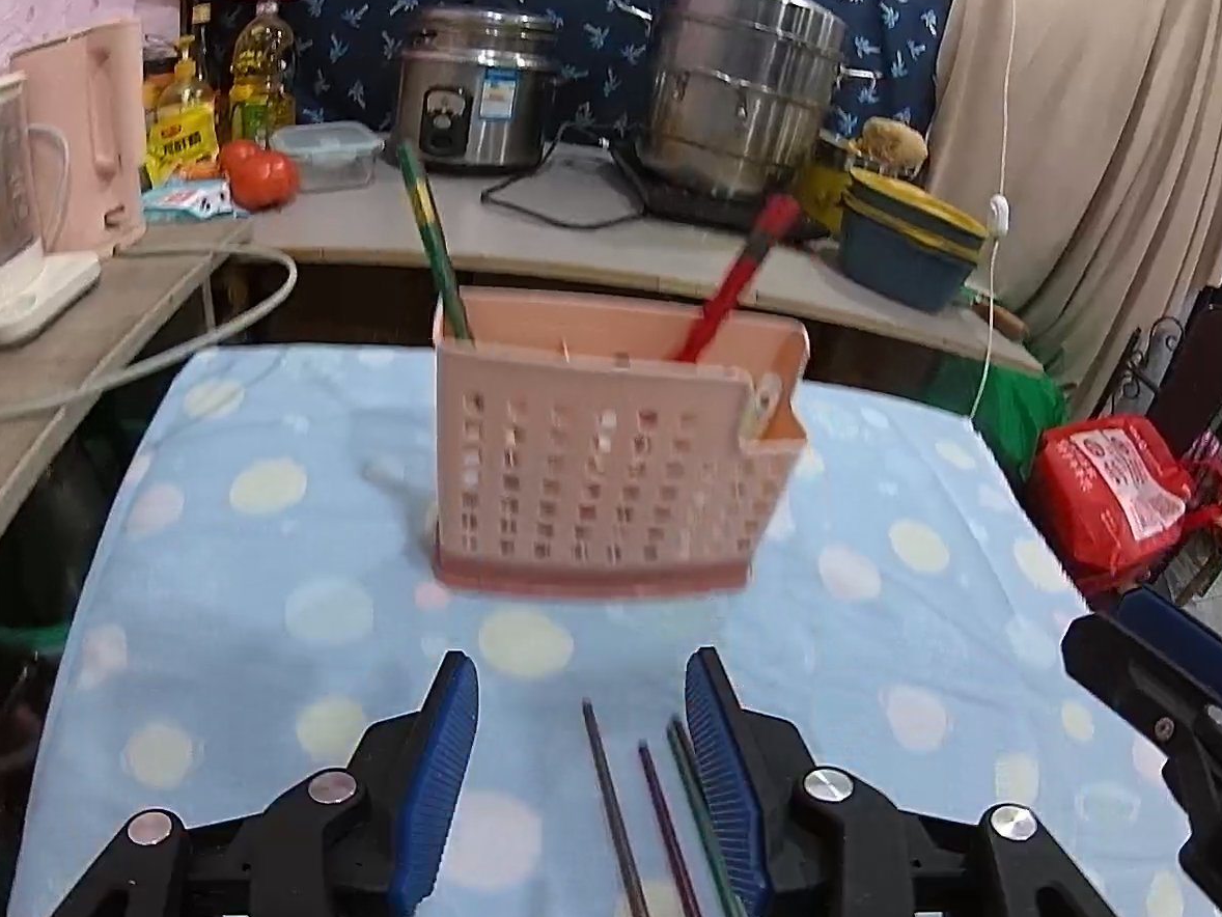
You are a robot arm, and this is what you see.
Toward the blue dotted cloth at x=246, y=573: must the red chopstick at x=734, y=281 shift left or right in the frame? left
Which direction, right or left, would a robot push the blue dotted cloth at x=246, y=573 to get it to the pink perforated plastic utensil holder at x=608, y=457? right
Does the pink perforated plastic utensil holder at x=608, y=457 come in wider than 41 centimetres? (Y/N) N
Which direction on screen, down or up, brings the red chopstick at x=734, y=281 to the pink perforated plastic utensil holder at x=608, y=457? down
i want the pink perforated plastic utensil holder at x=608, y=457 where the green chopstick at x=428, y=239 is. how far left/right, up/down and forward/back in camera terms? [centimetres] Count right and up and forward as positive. -8.1, 9.9, -2.4
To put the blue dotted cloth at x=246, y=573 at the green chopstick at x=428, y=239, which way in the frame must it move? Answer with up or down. up
